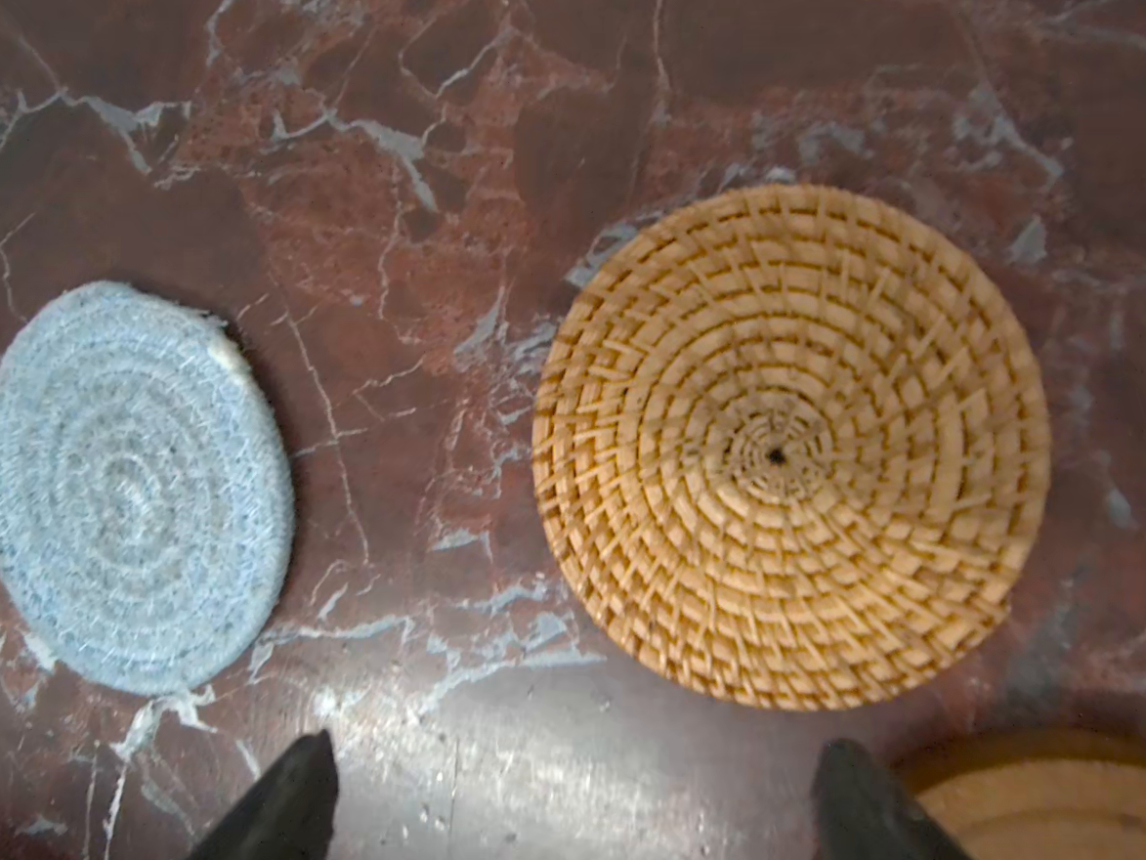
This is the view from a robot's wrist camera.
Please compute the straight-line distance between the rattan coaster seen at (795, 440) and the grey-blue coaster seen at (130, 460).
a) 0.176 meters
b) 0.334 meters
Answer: a
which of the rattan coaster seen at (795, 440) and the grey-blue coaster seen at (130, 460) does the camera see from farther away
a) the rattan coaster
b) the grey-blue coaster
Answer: b
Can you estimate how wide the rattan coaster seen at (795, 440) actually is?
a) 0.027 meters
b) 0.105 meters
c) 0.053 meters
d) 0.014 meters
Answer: b
